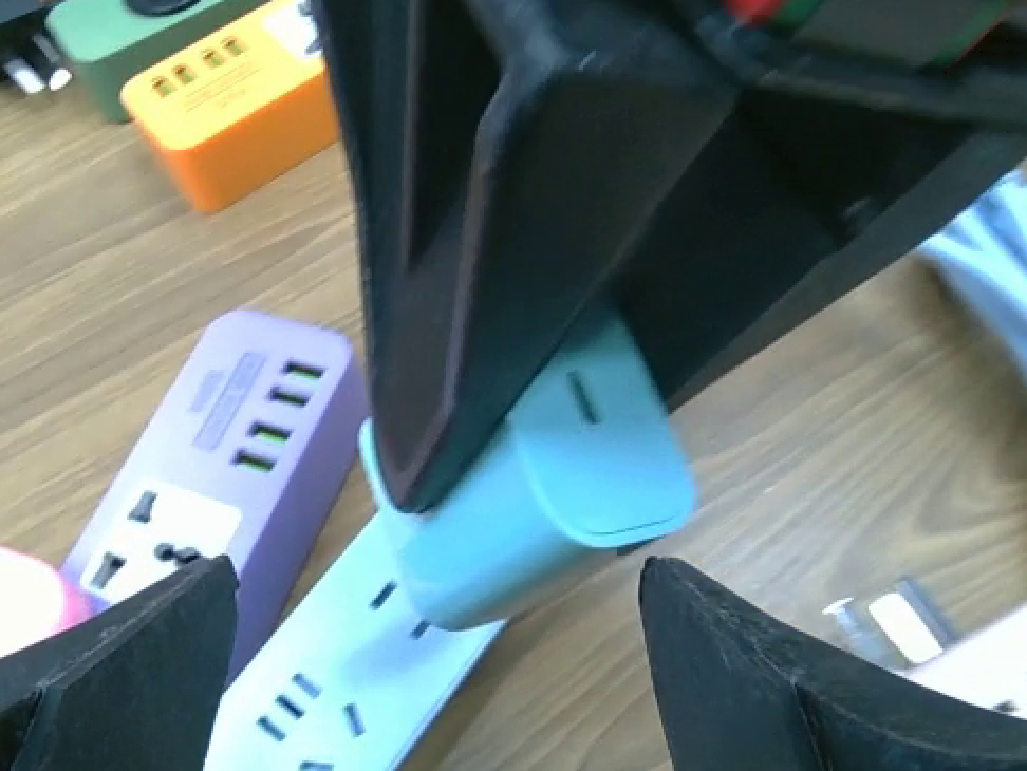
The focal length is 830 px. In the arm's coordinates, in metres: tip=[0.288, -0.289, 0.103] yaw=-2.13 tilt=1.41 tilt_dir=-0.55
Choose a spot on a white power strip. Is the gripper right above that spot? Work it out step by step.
White power strip: pixel (326, 712)
Spot straight below the gripper: (438, 572)
Gap right in the picture ≈ -0.035 m
Gap up in the picture ≈ -0.010 m
Picture right, in the arm's axes = (cos(yaw), sin(yaw)) = (cos(-2.13), sin(-2.13)) = (-0.531, -0.848)
Picture up, in the arm's axes = (-sin(yaw), cos(yaw)) = (0.848, -0.531)
Move = gap right * picture right + gap up * picture up = -0.035 * (-0.531, -0.848) + (-0.010) * (0.848, -0.531) = (0.010, 0.035) m
New position = tip + move = (0.288, -0.289) + (0.010, 0.035) = (0.298, -0.254) m
Distance to move = sqrt(0.010^2 + 0.035^2) = 0.036 m
Lined up (within 0.02 m)? 0.036 >= 0.02, so no
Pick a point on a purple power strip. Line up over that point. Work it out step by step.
Purple power strip: pixel (237, 469)
Spot straight below the gripper: (438, 572)
Gap right in the picture ≈ -0.063 m
Gap up in the picture ≈ 0.056 m
Picture right, in the arm's axes = (cos(yaw), sin(yaw)) = (cos(-2.13), sin(-2.13)) = (-0.531, -0.848)
Picture up, in the arm's axes = (-sin(yaw), cos(yaw)) = (0.848, -0.531)
Move = gap right * picture right + gap up * picture up = -0.063 * (-0.531, -0.848) + 0.056 * (0.848, -0.531) = (0.081, 0.024) m
New position = tip + move = (0.288, -0.289) + (0.081, 0.024) = (0.369, -0.265) m
Distance to move = sqrt(0.081^2 + 0.024^2) = 0.084 m
Lined up before the move (within 0.02 m)? 0.084 >= 0.02, so no
